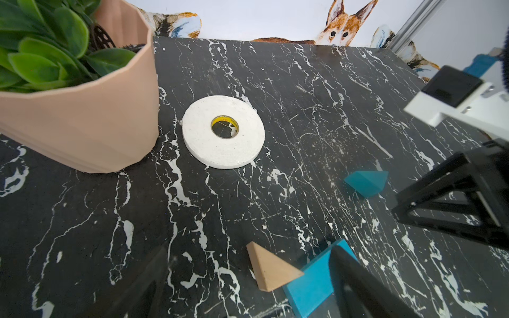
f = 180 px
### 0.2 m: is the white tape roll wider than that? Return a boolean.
false

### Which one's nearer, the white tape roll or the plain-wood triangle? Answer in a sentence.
When the white tape roll and the plain-wood triangle are compared by distance to the camera, the closer is the plain-wood triangle.

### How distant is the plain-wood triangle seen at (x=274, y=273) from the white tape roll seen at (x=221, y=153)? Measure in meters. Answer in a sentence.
The white tape roll seen at (x=221, y=153) and the plain-wood triangle seen at (x=274, y=273) sit about 0.142 m from each other.

